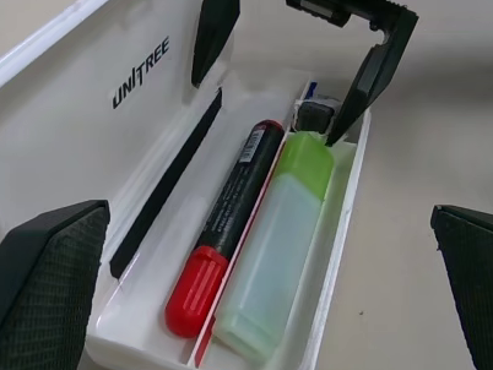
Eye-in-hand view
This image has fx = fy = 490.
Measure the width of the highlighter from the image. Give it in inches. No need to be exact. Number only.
1
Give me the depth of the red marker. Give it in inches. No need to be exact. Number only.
8
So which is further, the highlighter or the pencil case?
highlighter
